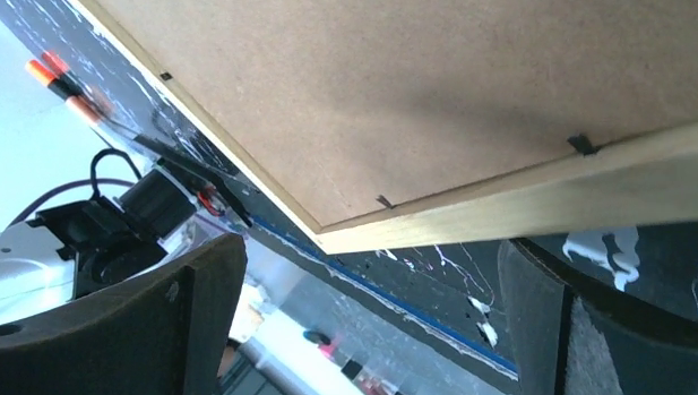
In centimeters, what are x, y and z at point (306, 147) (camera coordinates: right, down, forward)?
(-1.9, -2.2, 22.3)

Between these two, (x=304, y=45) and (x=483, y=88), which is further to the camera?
(x=304, y=45)

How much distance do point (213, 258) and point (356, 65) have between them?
0.068 metres

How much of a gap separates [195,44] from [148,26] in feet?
0.135

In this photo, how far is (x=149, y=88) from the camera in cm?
36.4

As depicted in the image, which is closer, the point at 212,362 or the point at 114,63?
the point at 212,362

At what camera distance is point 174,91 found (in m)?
0.278

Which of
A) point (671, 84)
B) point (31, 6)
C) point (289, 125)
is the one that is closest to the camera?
point (671, 84)

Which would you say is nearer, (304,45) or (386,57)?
(386,57)

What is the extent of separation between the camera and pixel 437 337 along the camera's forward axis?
0.324 meters

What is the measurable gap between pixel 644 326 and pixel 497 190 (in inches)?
2.56

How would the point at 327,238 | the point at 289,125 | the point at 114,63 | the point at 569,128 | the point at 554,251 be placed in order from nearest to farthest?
the point at 569,128
the point at 554,251
the point at 289,125
the point at 327,238
the point at 114,63

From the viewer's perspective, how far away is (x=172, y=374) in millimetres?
104

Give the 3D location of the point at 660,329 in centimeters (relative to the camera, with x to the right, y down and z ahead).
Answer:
(4.6, 2.0, 6.9)

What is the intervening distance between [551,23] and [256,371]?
258.1cm

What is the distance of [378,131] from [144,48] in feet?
0.563

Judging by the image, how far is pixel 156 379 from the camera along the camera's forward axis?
97 mm

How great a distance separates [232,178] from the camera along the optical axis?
15.96 inches

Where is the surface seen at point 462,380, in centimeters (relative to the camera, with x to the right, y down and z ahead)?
(8.8, 14.2, 37.5)

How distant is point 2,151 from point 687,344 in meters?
0.809

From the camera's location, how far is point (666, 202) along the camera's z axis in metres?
0.093

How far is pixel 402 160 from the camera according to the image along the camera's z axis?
17.0 cm

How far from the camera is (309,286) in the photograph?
551 millimetres
